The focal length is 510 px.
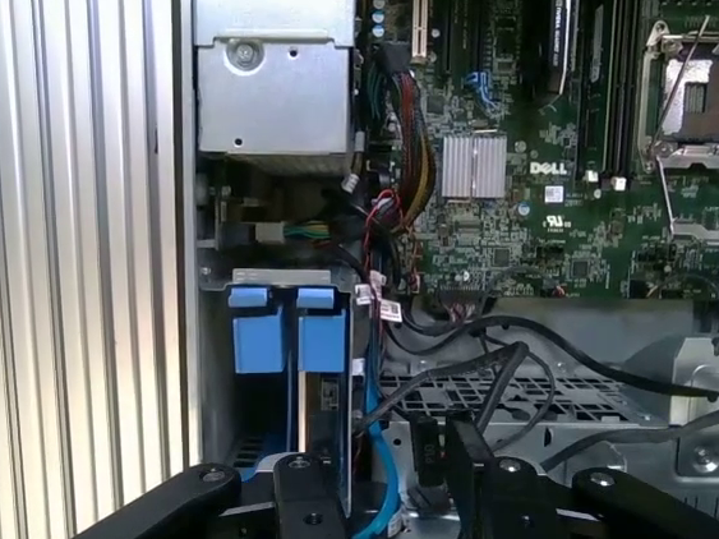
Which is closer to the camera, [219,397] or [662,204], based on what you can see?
[219,397]

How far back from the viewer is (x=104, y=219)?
37.0cm

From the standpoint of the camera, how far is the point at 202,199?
230 millimetres

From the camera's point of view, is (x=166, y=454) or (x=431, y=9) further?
(x=166, y=454)

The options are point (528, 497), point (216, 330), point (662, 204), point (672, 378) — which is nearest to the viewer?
point (528, 497)

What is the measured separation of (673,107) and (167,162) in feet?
1.187

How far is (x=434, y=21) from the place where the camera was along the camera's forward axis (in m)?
0.341

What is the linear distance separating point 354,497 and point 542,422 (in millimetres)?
122

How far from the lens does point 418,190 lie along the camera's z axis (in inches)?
11.59

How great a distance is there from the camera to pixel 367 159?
0.350 m

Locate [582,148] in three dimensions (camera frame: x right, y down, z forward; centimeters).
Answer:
(15.4, -8.3, 35.1)

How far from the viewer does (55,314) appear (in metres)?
0.376

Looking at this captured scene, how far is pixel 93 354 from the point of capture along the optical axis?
0.380 meters

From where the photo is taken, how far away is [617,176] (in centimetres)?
34.7

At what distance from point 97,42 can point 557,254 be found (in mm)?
364

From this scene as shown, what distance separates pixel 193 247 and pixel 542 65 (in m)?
0.223

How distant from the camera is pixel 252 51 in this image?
20.7 centimetres

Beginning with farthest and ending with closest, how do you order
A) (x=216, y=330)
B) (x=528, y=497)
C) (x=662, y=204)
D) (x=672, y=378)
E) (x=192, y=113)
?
1. (x=662, y=204)
2. (x=672, y=378)
3. (x=216, y=330)
4. (x=192, y=113)
5. (x=528, y=497)

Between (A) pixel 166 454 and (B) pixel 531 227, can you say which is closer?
(B) pixel 531 227

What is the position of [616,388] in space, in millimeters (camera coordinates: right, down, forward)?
(177, 82, 349)

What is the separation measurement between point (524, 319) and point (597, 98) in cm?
16.0

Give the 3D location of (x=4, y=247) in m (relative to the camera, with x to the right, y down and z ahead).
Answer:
(-0.268, -0.017, 0.372)

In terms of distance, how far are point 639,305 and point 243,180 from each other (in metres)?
0.309
